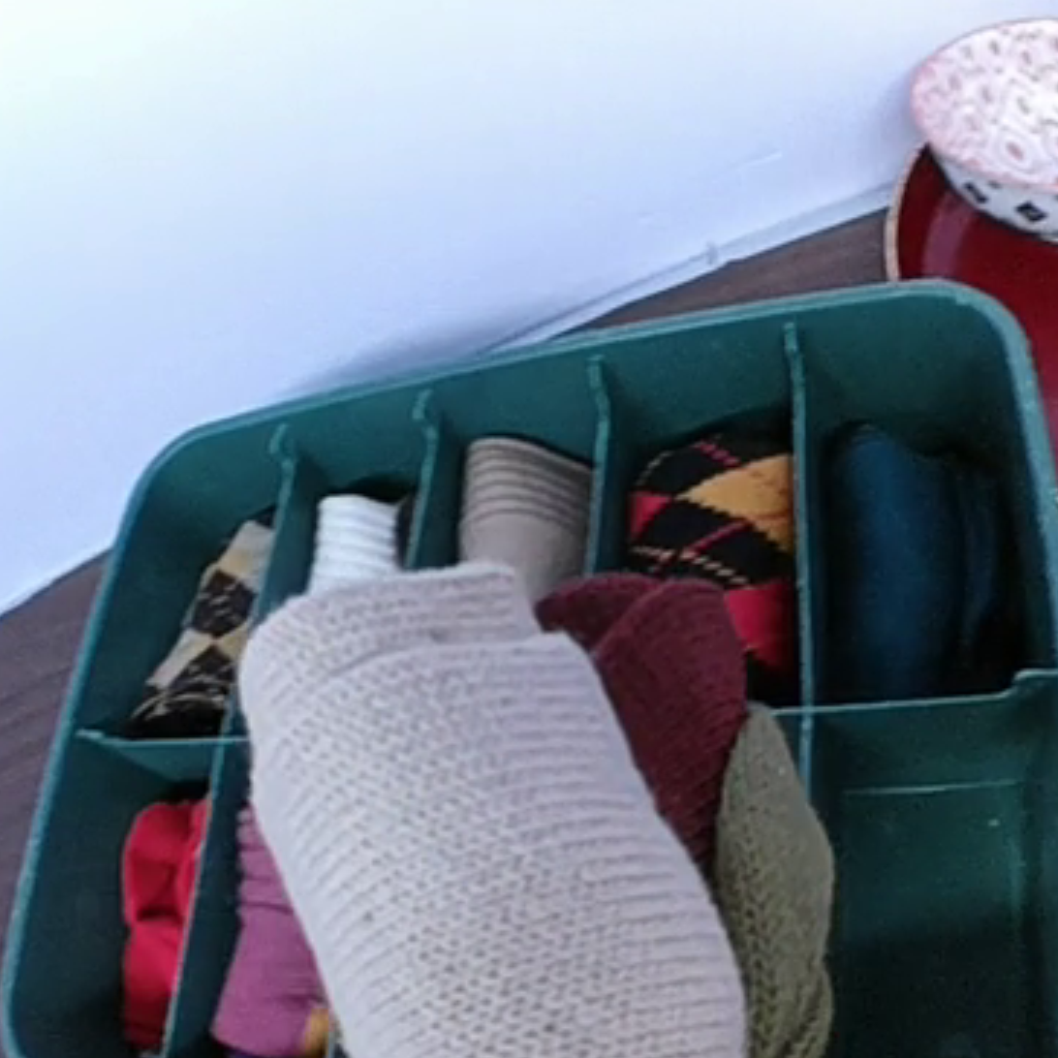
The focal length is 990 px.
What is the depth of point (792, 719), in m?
0.229
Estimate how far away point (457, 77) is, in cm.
32.4
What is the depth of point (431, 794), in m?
0.080
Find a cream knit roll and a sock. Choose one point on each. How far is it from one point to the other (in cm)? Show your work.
Cream knit roll: at (507, 914), depth ≈ 7.5 cm
Sock: at (190, 687), depth ≈ 32.0 cm
Difference in the image plane ≈ 12.5 cm
Depth difference = 32.0 − 7.5 = 24.5 cm
Total distance = √(difference in the image plane² + depth difference²) = √(12.5² + 24.5²) = 27.5 cm
